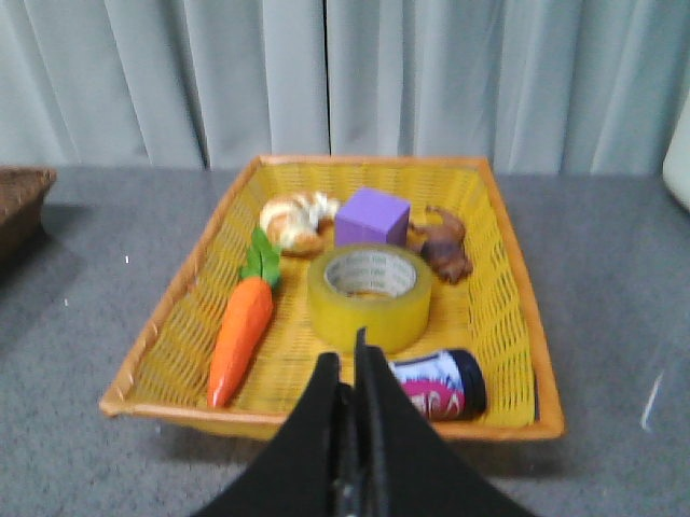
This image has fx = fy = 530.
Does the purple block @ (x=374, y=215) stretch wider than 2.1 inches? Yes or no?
Yes.

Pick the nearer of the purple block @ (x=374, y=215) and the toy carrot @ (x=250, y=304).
The toy carrot.

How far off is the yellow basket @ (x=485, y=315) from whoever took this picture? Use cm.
46.5 centimetres.

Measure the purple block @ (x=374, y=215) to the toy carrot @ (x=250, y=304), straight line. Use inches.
6.1 inches.

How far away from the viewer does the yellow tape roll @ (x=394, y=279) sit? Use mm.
506 millimetres.

